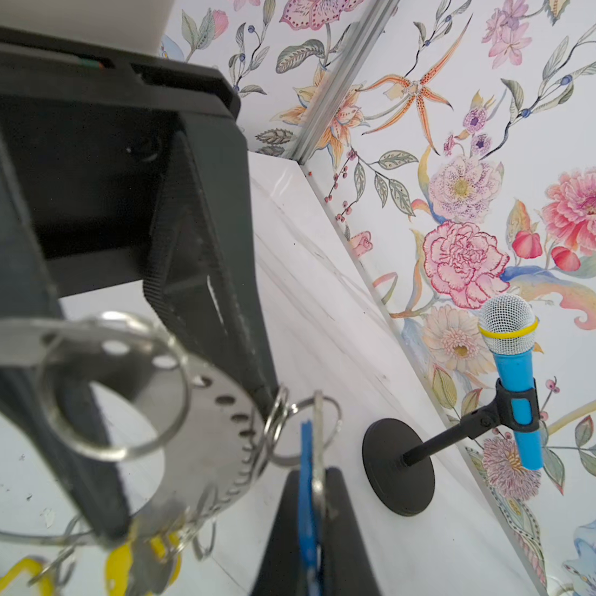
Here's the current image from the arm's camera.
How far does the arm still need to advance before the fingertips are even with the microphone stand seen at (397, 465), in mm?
265 mm
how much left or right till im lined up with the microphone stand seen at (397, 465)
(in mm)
Right 121 mm
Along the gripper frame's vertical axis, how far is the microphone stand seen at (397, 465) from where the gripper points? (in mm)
Down 337 mm
